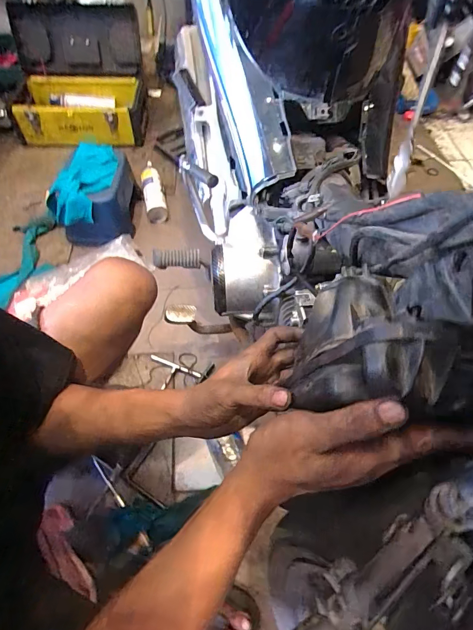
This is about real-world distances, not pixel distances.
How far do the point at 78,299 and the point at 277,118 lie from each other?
0.39 m

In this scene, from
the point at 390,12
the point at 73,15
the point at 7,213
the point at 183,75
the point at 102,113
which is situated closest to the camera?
the point at 390,12

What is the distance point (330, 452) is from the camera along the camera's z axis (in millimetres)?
234

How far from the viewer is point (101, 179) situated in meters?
1.10

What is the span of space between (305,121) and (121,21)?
1.39 meters

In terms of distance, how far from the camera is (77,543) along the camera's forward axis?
689 millimetres

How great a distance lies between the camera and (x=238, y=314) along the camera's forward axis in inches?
25.11

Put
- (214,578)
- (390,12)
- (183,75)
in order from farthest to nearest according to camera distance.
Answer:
(183,75), (390,12), (214,578)

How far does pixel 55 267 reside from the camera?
3.531 ft

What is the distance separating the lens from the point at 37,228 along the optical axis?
1.18 m

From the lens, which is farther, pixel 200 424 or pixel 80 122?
pixel 80 122

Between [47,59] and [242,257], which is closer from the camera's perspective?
[242,257]

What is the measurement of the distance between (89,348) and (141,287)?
0.11 m

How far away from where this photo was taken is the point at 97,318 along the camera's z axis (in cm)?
51.5

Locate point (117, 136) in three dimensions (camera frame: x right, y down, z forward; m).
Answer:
(-0.463, -0.696, 1.425)

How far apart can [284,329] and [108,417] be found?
0.700ft

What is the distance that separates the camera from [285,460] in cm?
24.5

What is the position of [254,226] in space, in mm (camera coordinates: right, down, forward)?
(31, -152, 626)

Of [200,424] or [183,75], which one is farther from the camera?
[183,75]

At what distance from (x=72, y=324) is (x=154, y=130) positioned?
1256mm

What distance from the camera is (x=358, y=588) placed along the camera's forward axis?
21.5cm

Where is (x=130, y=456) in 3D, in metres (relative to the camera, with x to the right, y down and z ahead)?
(-0.225, 0.299, 0.774)

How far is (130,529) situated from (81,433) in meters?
0.41
